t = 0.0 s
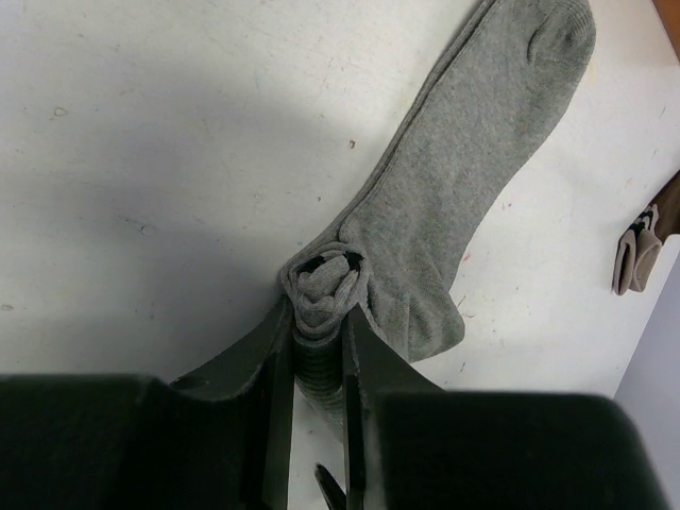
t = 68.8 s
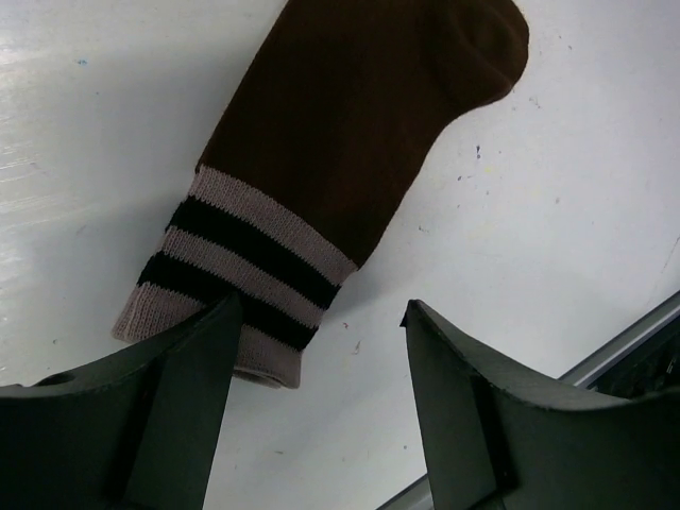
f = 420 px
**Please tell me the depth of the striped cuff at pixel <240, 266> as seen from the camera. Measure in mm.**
The depth of the striped cuff at pixel <240, 266> is 147 mm.

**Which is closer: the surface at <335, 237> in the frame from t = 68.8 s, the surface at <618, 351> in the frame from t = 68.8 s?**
Of the surface at <618, 351> in the frame from t = 68.8 s and the surface at <335, 237> in the frame from t = 68.8 s, the one nearer the lens is the surface at <335, 237> in the frame from t = 68.8 s.

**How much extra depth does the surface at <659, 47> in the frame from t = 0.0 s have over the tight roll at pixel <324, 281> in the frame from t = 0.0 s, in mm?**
The depth of the surface at <659, 47> in the frame from t = 0.0 s minus the depth of the tight roll at pixel <324, 281> in the frame from t = 0.0 s comes out to 142 mm.

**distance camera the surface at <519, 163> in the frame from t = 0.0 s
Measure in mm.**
Relative to the camera, the surface at <519, 163> in the frame from t = 0.0 s sits at a depth of 213 mm.

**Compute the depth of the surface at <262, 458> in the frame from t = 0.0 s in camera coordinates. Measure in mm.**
The camera sees the surface at <262, 458> in the frame from t = 0.0 s at a depth of 70 mm.

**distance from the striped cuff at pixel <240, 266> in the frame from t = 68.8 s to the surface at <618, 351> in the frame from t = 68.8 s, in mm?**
The distance separating the striped cuff at pixel <240, 266> in the frame from t = 68.8 s and the surface at <618, 351> in the frame from t = 68.8 s is roughly 322 mm.

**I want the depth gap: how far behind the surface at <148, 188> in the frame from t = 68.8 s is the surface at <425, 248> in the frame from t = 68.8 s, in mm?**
Along the optical axis, the surface at <425, 248> in the frame from t = 68.8 s is offset behind the surface at <148, 188> in the frame from t = 68.8 s by 66 mm.

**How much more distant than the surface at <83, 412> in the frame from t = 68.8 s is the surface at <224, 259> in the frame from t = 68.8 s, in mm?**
Relative to the camera, the surface at <224, 259> in the frame from t = 68.8 s is deeper than the surface at <83, 412> in the frame from t = 68.8 s by 83 mm.

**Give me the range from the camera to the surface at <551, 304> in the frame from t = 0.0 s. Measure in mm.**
The camera depth at the surface at <551, 304> in the frame from t = 0.0 s is 318 mm.

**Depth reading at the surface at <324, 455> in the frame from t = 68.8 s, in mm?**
Looking through the camera, the surface at <324, 455> in the frame from t = 68.8 s is about 201 mm away.

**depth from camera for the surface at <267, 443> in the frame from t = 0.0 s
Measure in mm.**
In camera coordinates, the surface at <267, 443> in the frame from t = 0.0 s has a depth of 73 mm.

